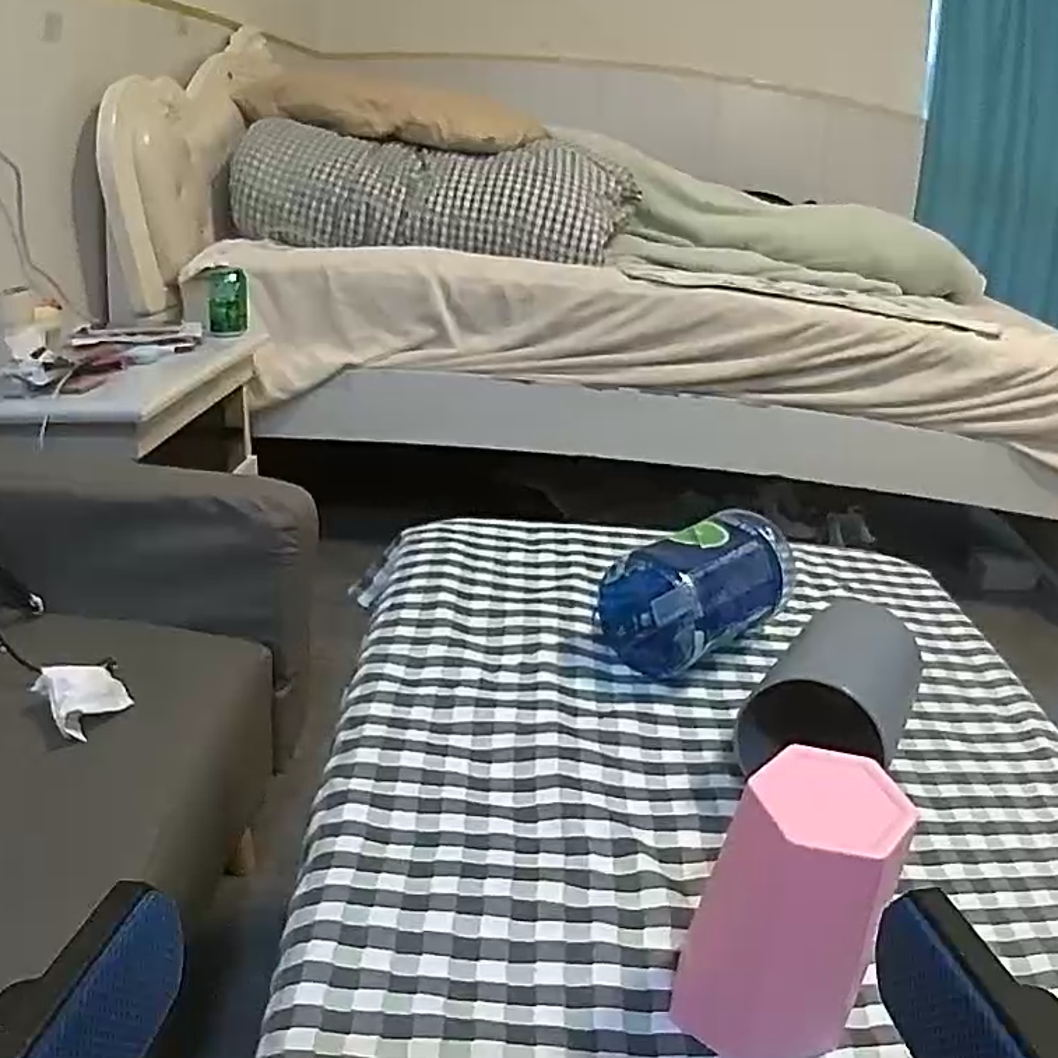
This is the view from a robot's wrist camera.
First claim: the blue plastic bottle at (693, 591) is closer to the camera than the pink cup at (779, 945). Second claim: the pink cup at (779, 945) is closer to the camera than the blue plastic bottle at (693, 591). Which should be accepted, the first claim or the second claim?
the second claim
With image rows numbered from the top starting at zero, is the row number of the blue plastic bottle at (693, 591) smaller than that of the pink cup at (779, 945)?
yes
